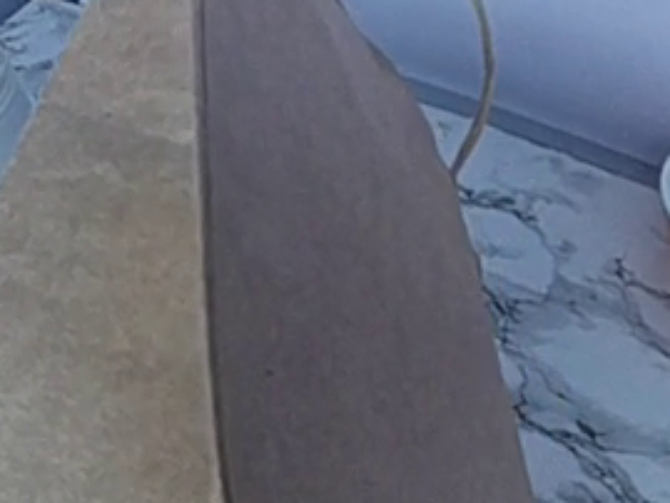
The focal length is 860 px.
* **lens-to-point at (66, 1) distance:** 83.3 centimetres
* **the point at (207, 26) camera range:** 11.4 centimetres
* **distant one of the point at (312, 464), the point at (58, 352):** the point at (58, 352)
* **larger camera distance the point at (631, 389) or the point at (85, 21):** the point at (631, 389)
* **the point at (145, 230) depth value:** 16.4 centimetres
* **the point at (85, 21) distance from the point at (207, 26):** 9.8 centimetres
